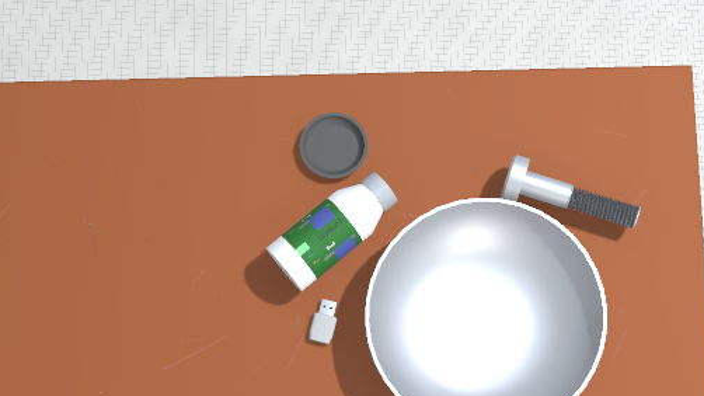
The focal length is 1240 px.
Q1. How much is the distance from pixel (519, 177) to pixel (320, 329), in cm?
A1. 19.5 cm

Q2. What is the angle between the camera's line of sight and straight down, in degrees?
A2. 15 deg

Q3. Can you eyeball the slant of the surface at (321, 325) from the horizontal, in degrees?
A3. 1 deg

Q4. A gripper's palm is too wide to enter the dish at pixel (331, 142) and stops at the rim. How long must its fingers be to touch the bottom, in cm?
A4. 0.7 cm

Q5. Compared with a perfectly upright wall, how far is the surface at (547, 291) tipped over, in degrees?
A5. 61 deg

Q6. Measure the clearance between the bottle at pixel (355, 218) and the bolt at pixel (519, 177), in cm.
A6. 8.1 cm

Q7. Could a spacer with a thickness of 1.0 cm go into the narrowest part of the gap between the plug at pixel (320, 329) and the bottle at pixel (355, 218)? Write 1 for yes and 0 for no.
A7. 1

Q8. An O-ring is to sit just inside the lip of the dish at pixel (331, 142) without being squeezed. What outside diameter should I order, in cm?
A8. 4.9 cm

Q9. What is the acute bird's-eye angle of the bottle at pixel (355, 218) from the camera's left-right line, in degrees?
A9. 40 deg

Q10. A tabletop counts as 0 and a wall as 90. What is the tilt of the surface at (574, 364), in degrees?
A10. 50 deg

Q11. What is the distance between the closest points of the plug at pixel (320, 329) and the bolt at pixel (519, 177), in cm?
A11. 15.3 cm

